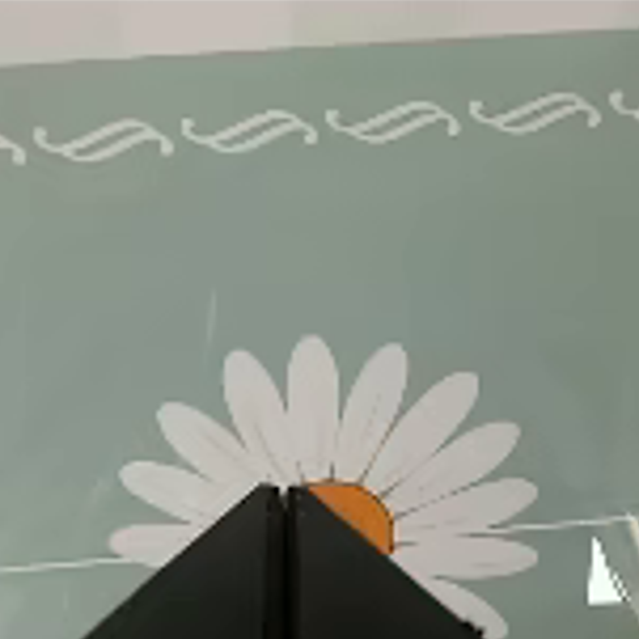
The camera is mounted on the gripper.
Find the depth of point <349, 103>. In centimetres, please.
24.9 cm from the camera.

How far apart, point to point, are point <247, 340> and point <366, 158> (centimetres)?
It's about 5.5 cm.

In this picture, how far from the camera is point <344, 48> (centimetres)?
It's roughly 24.5 cm from the lens.

